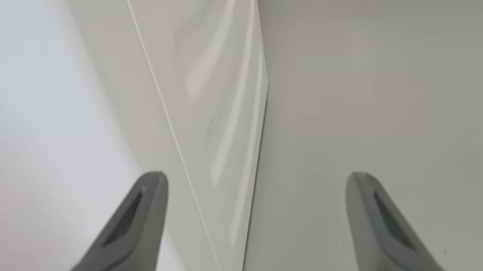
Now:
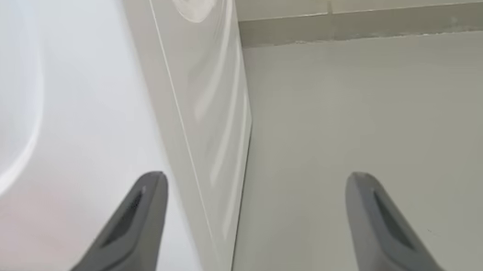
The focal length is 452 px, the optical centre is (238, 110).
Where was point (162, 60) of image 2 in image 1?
[124, 12]
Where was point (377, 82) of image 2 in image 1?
[419, 38]
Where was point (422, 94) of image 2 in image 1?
[475, 53]
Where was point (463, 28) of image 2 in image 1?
out of view
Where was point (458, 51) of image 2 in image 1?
out of view
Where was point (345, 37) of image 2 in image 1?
out of view
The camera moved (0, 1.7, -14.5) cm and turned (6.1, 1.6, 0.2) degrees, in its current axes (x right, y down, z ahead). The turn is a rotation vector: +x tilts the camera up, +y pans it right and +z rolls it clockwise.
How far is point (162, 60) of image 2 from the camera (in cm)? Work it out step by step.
Same point in image 1: (124, 12)
Lens distortion: small
Without the rotation = (124, 12) rotated by (-6.1, -1.6, -0.2) degrees = (112, 61)
Shift in x = 112 - 162 = -50 px
Pixels from centre = 112 - 238 = -126 px
Depth = (focal length * move right - pixels from centre * move ahead) / shift = (452 * 0 - (-126) * (-14.5)) / (-50) = (0 - 1827) / (-50) = -1827 / (-50) = 36.5 cm
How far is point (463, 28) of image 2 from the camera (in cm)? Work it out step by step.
Same point in image 1: out of view, so can't triangulate
Depth by eye ≈ 106.7 cm
